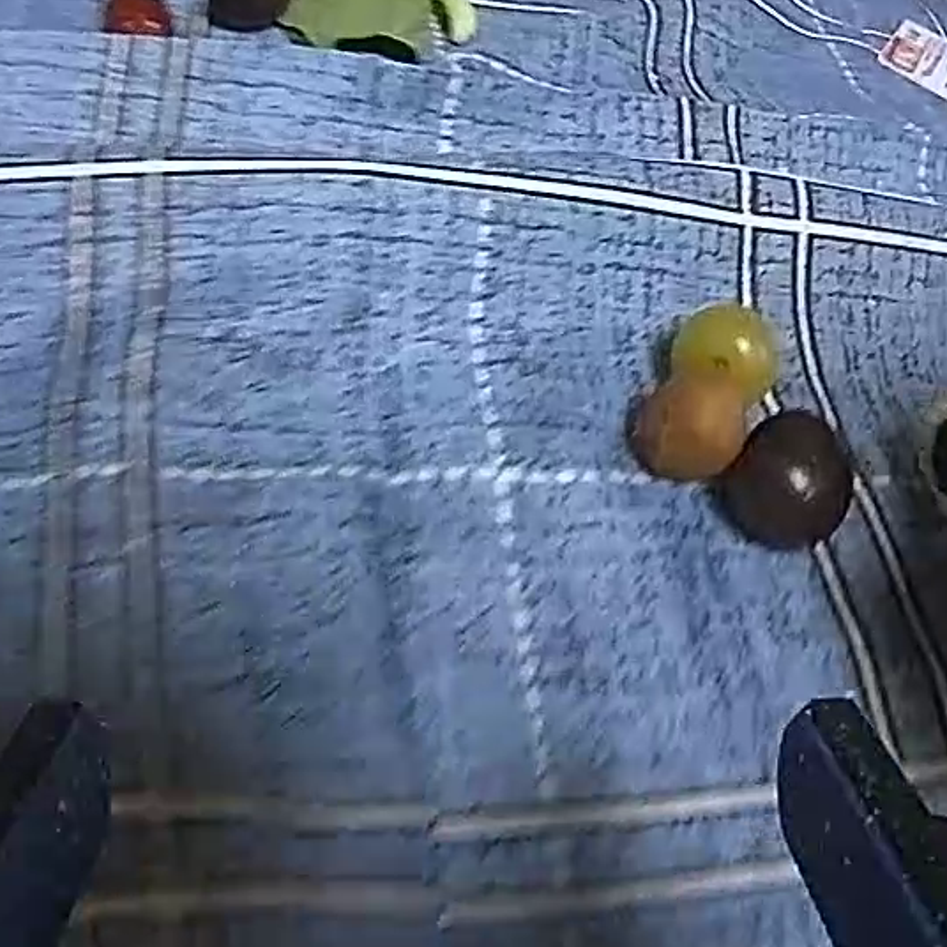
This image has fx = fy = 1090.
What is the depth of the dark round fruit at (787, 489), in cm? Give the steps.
Actual span: about 2.8 cm
Edge pixels: (757, 540), (827, 426)
Span in the image = sqrt((827 - 757)^2 + (540 - 426)^2) = 134 px
Depth = focal length * actual span / span in the image = 1090 * 2.8 / 134 = 22.8 cm
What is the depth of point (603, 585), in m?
0.204
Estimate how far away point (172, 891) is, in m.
0.152
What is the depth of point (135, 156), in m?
0.239
